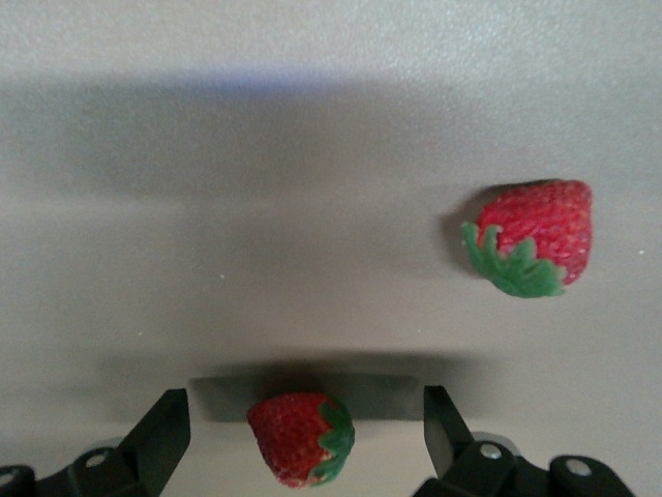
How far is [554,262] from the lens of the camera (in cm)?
9.9

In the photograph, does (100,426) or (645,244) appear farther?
(100,426)

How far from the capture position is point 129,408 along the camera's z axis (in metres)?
0.15

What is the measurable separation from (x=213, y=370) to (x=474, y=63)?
13.0 cm

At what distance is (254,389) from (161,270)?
5.6 cm

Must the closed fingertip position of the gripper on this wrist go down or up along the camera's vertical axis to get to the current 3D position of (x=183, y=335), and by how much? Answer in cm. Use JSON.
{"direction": "up", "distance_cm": 3.0}

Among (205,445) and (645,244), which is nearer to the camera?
(645,244)

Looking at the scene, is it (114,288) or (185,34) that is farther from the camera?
(114,288)

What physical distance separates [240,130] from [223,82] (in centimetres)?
1.3

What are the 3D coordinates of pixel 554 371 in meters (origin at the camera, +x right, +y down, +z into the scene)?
(0.080, 0.044, 0.143)

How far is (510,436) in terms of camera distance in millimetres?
155

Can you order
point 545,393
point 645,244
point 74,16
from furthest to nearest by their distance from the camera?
point 545,393
point 645,244
point 74,16

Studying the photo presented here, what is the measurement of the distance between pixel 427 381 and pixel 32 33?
160mm

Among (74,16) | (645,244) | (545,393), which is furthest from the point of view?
(545,393)

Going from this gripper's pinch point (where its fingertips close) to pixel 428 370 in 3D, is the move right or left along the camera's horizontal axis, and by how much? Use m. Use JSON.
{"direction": "right", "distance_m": 0.045}

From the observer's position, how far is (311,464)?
0.425 ft

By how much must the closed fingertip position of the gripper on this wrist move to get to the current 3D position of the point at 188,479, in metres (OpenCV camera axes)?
(-0.050, 0.036, 0.002)

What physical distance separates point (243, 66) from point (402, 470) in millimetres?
159

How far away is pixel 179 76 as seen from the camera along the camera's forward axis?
108 mm

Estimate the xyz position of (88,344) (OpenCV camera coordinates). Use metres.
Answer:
(-0.088, 0.034, 0.142)

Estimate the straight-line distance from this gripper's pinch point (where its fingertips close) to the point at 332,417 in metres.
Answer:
0.03

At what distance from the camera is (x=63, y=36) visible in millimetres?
105

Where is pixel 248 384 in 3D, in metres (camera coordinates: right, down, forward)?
(-0.031, 0.050, 0.148)

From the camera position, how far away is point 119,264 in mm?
130

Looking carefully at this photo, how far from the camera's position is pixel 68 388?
150mm

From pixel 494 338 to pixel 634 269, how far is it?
0.160ft

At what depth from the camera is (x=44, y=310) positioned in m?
0.14
